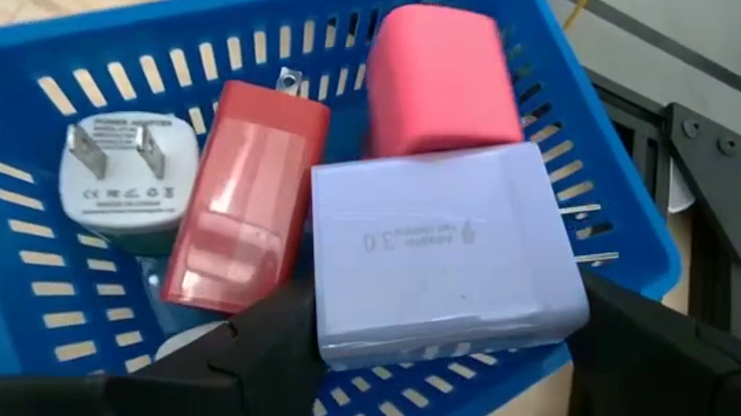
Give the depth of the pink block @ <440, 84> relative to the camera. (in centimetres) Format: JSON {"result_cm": 10.1}
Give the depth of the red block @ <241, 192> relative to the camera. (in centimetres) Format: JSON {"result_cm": 9.8}
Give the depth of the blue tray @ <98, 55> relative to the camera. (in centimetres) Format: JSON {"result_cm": 9.2}
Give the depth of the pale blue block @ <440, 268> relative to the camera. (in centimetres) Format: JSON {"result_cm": 8.6}
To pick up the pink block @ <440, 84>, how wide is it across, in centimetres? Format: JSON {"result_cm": 3.5}
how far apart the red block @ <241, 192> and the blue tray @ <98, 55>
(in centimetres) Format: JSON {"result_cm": 4.1}
